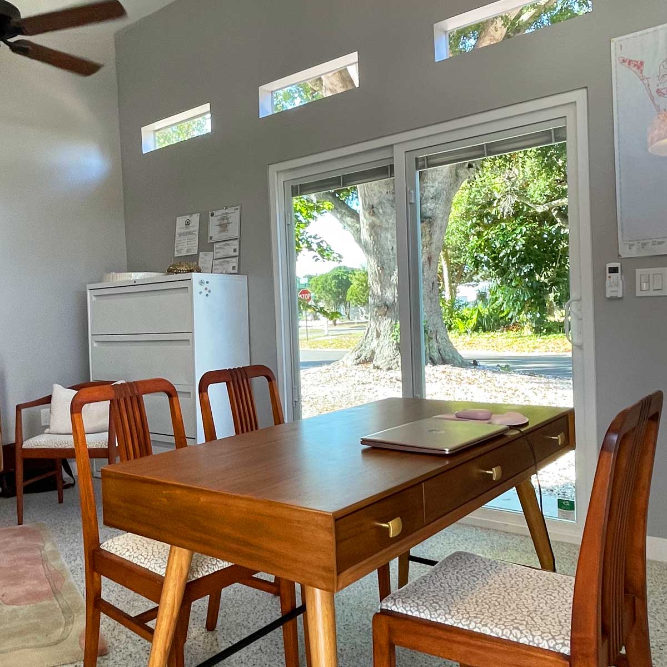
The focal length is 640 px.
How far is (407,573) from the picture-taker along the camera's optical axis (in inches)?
90.7

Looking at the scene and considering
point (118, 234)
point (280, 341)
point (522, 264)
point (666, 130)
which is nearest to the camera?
point (666, 130)

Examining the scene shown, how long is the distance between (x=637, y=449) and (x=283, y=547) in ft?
2.23

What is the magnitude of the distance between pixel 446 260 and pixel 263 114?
62.1 inches

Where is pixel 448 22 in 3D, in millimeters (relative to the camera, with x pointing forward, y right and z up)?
(3230, 583, 1579)

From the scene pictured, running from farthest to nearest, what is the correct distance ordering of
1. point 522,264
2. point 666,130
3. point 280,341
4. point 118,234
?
point 118,234, point 280,341, point 522,264, point 666,130

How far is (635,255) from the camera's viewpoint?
2701 mm

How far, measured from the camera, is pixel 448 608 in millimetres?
1290

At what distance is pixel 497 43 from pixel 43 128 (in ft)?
10.6

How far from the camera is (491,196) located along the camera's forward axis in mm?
3213

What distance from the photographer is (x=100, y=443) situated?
3.48 meters

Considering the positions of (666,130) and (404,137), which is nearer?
(666,130)

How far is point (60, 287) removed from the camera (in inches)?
181

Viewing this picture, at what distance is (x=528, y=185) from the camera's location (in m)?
3.09

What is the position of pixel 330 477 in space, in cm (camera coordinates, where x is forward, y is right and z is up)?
(129, -1, -29)

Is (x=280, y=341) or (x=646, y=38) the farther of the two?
(x=280, y=341)

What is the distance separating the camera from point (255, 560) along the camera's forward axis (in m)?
1.15

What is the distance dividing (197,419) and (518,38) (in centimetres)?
264

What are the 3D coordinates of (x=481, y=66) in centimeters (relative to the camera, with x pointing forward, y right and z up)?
(308, 72, 129)

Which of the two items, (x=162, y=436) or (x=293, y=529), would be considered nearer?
(x=293, y=529)

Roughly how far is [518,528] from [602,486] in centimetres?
228

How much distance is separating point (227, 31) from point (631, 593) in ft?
13.1

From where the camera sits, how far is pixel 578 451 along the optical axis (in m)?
2.96
